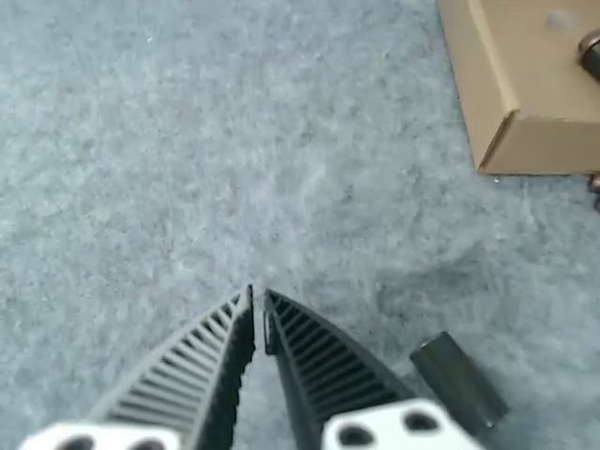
Compare the depth of the spot at (x=283, y=74) and the spot at (x=147, y=316). Which is farther?
The spot at (x=283, y=74).

Quick one: depth of the spot at (x=261, y=142)?
0.207 meters.

Measure the straight-line distance from the spot at (x=147, y=316) to the spot at (x=503, y=316).
0.144 meters.

camera to the spot at (x=503, y=316) distance pls
0.165 meters.

